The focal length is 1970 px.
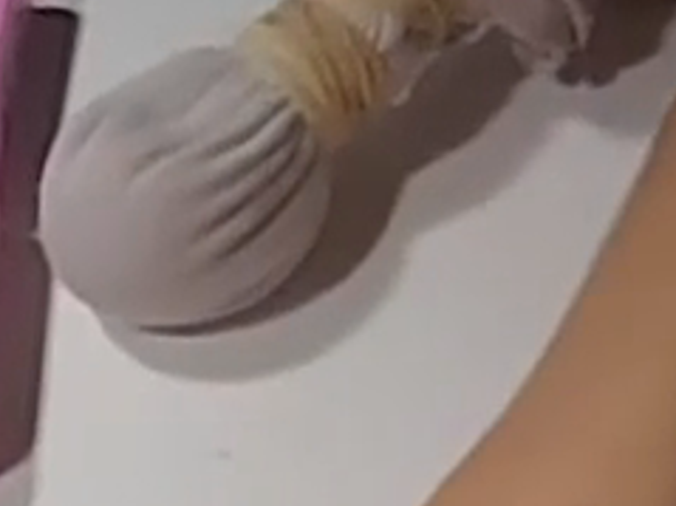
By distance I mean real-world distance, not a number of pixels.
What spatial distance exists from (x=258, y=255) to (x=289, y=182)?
1.3cm

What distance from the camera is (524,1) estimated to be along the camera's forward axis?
1.160 feet

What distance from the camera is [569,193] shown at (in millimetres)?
358

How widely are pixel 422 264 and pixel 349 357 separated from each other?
0.023 metres

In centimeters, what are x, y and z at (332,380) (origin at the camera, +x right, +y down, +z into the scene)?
(-0.1, 2.2, 33.6)

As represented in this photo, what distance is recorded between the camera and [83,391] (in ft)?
1.087

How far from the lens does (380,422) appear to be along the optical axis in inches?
13.05

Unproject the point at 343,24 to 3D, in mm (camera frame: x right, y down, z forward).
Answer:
(1, -40, 342)

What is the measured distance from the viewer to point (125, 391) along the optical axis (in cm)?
33.3

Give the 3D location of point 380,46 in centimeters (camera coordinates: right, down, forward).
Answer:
(0.7, -3.6, 34.1)

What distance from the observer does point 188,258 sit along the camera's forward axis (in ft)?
1.063

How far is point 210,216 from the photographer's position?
322 mm

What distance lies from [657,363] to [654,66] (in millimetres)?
152

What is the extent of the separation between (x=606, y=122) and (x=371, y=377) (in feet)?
0.238

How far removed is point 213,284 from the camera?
0.328 metres

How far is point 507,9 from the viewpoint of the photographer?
1.161 feet

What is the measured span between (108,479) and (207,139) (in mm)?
57
